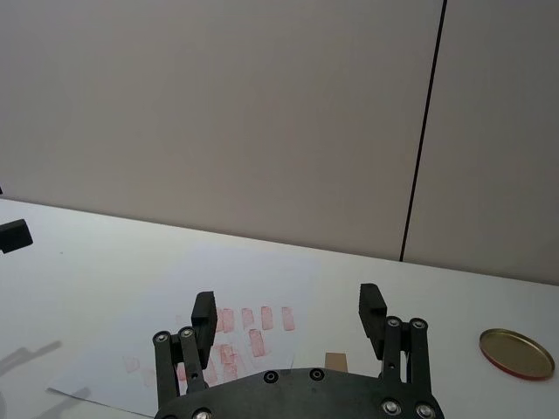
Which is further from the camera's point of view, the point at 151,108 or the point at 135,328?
the point at 151,108

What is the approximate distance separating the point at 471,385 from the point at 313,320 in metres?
0.170

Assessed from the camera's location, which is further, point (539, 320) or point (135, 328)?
point (539, 320)

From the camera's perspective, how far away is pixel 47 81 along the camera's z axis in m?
0.581

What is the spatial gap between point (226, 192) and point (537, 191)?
0.442m

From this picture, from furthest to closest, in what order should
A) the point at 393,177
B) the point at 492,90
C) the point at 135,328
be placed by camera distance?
the point at 393,177
the point at 492,90
the point at 135,328

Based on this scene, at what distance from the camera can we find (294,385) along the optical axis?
101mm

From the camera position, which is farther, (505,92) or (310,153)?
(310,153)

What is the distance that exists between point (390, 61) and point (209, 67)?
252 millimetres

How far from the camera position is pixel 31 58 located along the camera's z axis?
57.2cm

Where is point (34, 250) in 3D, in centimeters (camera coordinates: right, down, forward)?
(-38.1, 6.3, 53.5)

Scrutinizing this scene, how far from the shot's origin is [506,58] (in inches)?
15.69

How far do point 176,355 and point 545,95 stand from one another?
0.484 metres

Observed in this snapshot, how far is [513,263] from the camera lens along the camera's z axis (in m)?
0.489

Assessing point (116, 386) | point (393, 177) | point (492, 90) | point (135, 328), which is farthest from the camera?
point (393, 177)

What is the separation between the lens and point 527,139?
42.4 centimetres

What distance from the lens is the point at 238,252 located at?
1.768 ft

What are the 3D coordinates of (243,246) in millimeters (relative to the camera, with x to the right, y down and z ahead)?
(-55, 59, 556)

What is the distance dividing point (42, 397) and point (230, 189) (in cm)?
35.6

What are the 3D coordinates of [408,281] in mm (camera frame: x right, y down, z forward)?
(183, 100, 479)

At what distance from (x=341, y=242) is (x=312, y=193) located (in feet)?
0.305

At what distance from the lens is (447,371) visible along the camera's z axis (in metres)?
0.345

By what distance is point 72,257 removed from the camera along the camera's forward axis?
518mm
